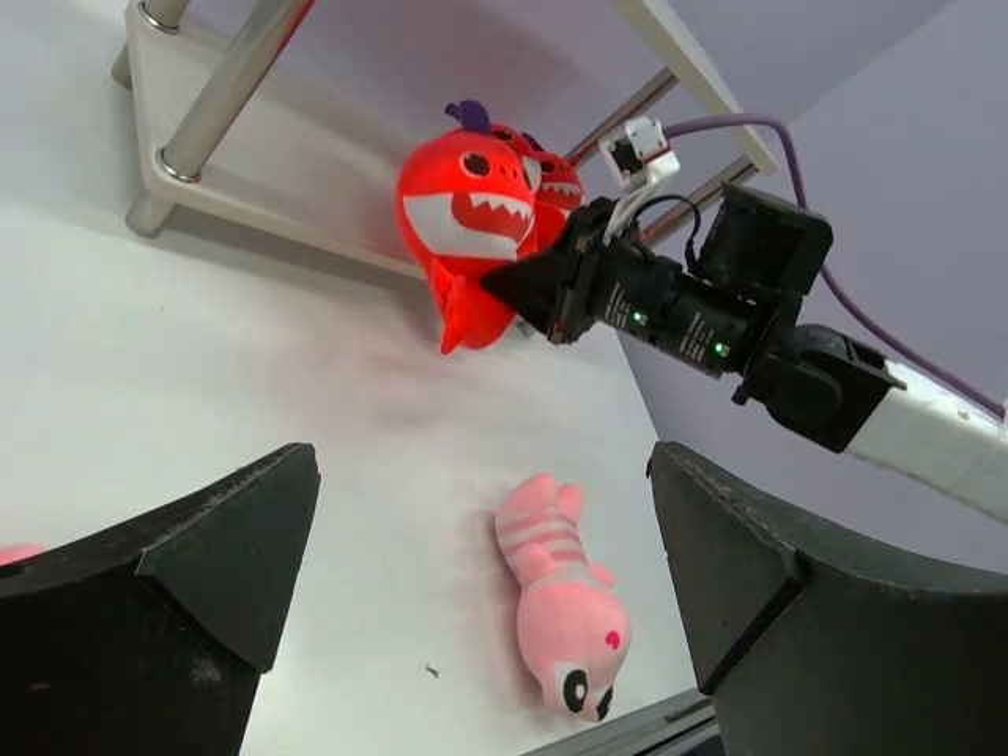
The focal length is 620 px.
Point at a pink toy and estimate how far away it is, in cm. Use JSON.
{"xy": [572, 618], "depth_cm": 46.7}
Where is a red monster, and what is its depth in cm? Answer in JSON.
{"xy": [463, 192], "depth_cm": 46.2}
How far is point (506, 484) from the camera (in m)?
0.612
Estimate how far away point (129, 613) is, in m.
0.077
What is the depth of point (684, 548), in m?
0.125
